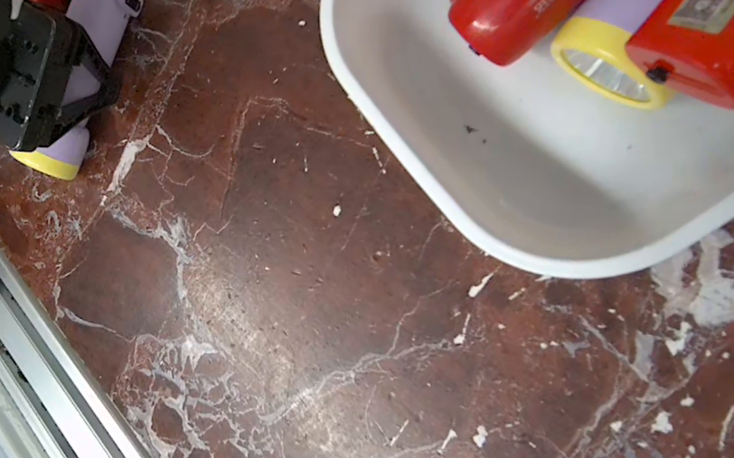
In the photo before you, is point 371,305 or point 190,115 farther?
point 190,115

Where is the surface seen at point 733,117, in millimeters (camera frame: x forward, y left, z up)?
(285, -133, 41)

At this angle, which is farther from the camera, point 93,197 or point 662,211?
point 93,197

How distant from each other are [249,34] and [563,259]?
7.94 inches

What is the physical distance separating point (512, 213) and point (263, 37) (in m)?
0.157

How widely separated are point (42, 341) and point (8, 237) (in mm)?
77

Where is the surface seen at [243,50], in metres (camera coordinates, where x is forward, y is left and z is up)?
(0.343, 0.071, 0.096)

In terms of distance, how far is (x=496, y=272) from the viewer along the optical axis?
12.07 inches

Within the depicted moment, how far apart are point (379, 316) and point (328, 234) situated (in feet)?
0.152

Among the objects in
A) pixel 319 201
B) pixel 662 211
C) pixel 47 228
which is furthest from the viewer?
pixel 47 228

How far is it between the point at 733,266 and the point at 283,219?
0.187m

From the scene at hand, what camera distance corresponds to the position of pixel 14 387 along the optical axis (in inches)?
14.98

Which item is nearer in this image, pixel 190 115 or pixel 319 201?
pixel 319 201

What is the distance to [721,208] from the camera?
22.7 centimetres

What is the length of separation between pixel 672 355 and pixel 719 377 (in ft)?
0.051

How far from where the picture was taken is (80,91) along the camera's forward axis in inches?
13.26

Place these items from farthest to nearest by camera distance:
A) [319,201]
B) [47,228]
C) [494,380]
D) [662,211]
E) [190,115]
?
[47,228] > [190,115] > [319,201] > [494,380] > [662,211]

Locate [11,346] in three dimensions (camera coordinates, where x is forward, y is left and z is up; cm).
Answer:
(38.3, 24.8, -7.9)

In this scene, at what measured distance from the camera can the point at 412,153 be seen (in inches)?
9.88

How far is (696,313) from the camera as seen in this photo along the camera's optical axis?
0.289 meters

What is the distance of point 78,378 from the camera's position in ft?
1.205

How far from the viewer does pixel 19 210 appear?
385 millimetres

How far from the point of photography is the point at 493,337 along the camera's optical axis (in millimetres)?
307
